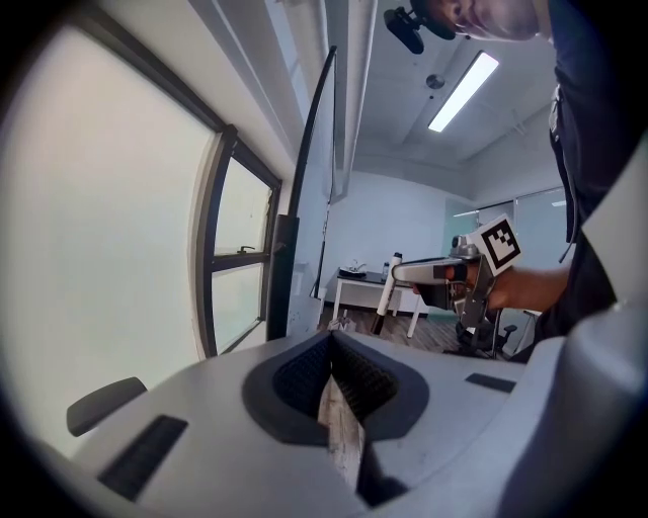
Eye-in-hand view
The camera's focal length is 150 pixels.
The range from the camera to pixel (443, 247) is 2.45 m.
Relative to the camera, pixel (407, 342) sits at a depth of 1.82 m.
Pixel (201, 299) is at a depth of 0.79 m.
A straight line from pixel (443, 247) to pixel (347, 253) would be 1.84 m long.
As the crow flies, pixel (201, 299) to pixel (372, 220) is 2.47 m.
